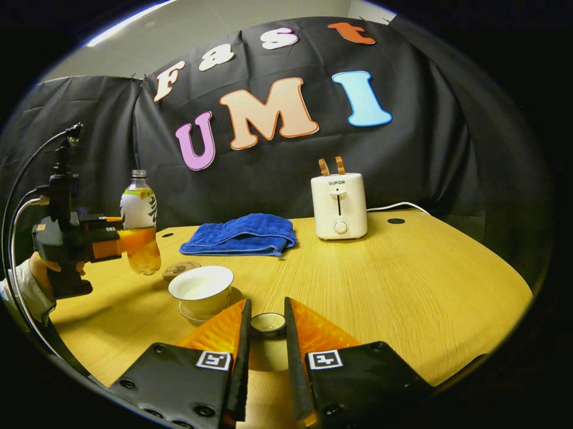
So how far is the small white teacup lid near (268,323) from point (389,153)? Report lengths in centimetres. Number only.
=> 66.0
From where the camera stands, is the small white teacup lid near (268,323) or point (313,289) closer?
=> small white teacup lid near (268,323)
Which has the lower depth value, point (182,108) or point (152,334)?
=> point (152,334)
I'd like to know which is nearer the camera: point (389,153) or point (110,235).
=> point (110,235)
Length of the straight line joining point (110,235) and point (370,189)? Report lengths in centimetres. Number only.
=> 70.4
